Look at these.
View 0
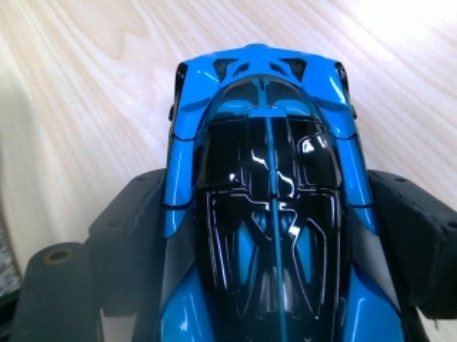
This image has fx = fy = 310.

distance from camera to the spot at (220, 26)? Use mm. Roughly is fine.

185 mm

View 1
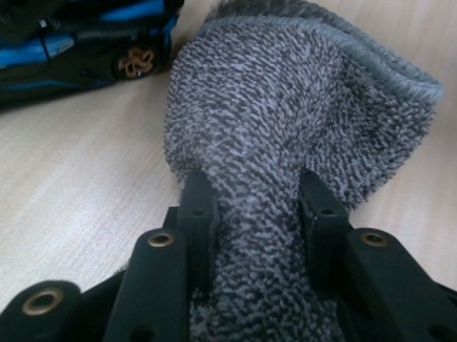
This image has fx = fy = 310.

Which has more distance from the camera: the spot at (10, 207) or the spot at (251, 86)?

the spot at (10, 207)

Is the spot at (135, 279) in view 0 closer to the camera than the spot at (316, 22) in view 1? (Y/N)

Y

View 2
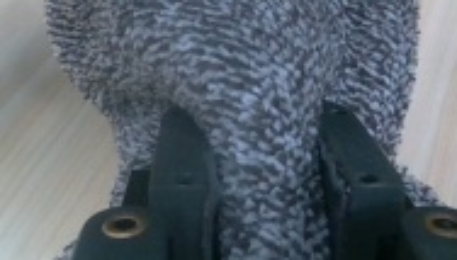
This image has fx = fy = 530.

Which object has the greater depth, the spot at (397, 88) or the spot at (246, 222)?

the spot at (397, 88)

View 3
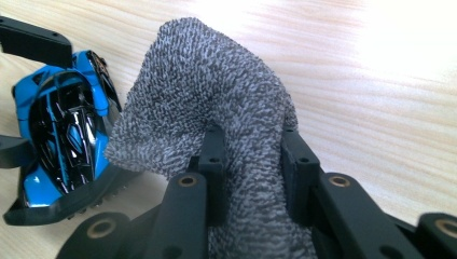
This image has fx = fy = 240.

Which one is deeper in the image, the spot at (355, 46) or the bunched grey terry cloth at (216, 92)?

the spot at (355, 46)

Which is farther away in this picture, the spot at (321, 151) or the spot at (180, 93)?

the spot at (321, 151)

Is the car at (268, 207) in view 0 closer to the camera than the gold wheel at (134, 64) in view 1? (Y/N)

Y

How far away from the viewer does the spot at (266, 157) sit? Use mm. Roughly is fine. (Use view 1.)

78 mm

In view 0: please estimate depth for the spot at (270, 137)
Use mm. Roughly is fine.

79 mm

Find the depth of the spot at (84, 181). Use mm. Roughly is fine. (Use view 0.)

136 mm

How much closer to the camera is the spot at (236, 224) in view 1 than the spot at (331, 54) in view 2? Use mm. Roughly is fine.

22 mm

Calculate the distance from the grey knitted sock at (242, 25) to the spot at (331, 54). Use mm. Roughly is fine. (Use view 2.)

20 mm

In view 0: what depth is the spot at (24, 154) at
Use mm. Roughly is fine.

144 mm

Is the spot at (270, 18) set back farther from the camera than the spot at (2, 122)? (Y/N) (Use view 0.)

Y

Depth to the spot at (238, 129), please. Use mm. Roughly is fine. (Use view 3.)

80 mm

